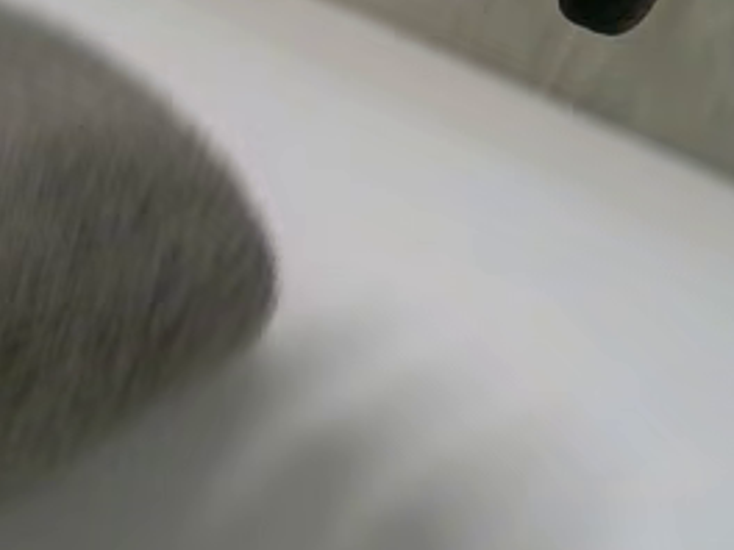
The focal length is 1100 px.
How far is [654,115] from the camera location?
0.632 metres

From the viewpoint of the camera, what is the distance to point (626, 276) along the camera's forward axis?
44.9 centimetres

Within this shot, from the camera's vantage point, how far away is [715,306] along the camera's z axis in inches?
17.88

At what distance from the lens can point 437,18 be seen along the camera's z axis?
0.675 m

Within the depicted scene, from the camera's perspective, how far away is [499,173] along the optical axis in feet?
1.671

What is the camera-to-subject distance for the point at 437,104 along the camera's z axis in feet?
1.888
